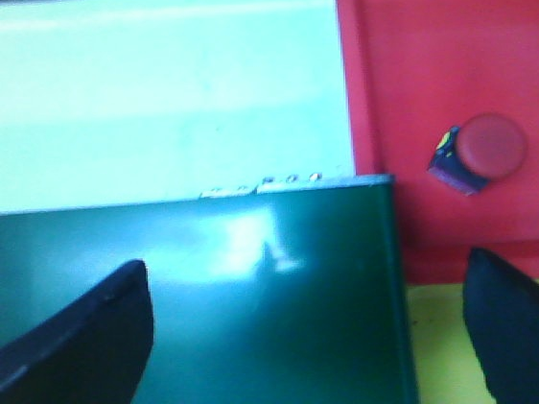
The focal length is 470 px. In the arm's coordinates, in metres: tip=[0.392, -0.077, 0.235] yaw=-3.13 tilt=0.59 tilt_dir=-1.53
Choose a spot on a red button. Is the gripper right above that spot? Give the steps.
Red button: at (491, 142)
Going straight down, the gripper lands at: (319, 281)
Gap right in the picture ≈ 0.097 m
Gap up in the picture ≈ 0.073 m
Picture right, in the arm's axes = (cos(yaw), sin(yaw)) = (cos(-3.13), sin(-3.13)) = (-1.000, -0.012)
Picture up, in the arm's axes = (-sin(yaw), cos(yaw)) = (0.012, -1.000)
Move = gap right × picture right + gap up × picture up = 0.097 × (-1.000, -0.012) + 0.073 × (0.012, -1.000) = (-0.096, -0.074) m
New position = tip + move = (0.392, -0.077) + (-0.096, -0.074) = (0.296, -0.151) m
Distance to move = √((-0.096)² + (-0.074)²) = 0.121 m
Lined up (within 0.02 m)? 0.121 ≥ 0.02, so no
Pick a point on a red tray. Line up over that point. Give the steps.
Red tray: at (456, 34)
Going straight down, the gripper lands at: (319, 281)
Gap right in the picture ≈ 0.108 m
Gap up in the picture ≈ 0.178 m
Picture right, in the arm's axes = (cos(yaw), sin(yaw)) = (cos(-3.13), sin(-3.13)) = (-1.000, -0.012)
Picture up, in the arm's axes = (-sin(yaw), cos(yaw)) = (0.012, -1.000)
Move = gap right × picture right + gap up × picture up = 0.108 × (-1.000, -0.012) + 0.178 × (0.012, -1.000) = (-0.106, -0.179) m
New position = tip + move = (0.392, -0.077) + (-0.106, -0.179) = (0.286, -0.256) m
Distance to move = √((-0.106)² + (-0.179)²) = 0.208 m
Already lined up (within 0.02 m)? 0.208 ≥ 0.02, so no
